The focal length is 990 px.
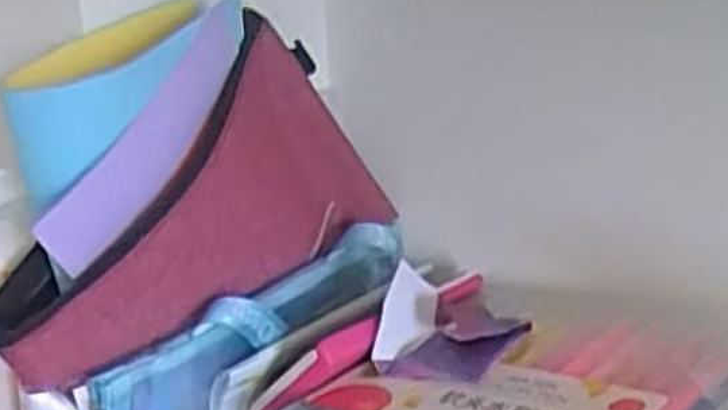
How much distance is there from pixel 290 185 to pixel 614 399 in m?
0.22

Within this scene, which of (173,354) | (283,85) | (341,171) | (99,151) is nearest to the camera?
(99,151)

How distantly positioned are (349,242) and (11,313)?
0.686 ft

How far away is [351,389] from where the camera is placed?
0.51 metres

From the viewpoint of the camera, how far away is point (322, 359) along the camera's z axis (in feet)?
1.67

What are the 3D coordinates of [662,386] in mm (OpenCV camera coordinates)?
(138, 84, 456)

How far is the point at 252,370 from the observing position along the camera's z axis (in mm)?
523

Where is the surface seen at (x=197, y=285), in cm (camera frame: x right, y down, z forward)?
(-8.6, 4.1, 51.0)

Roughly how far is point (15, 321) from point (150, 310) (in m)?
0.06

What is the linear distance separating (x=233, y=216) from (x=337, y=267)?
94mm

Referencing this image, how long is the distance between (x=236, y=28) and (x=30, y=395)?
0.666ft

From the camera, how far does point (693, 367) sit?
46.7 cm

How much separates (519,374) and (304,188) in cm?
16.8

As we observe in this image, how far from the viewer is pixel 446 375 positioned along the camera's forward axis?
19.57 inches

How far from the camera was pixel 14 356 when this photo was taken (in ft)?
1.49

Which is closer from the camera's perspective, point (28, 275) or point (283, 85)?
point (28, 275)

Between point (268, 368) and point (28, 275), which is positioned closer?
point (28, 275)

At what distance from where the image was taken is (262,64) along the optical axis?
52.2 cm

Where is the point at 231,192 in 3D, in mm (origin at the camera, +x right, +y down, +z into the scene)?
(-69, -7, 516)

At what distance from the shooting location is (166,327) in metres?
0.50

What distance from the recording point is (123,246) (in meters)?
0.46

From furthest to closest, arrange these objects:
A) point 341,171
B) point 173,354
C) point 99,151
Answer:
point 341,171
point 173,354
point 99,151

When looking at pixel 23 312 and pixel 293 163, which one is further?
pixel 293 163
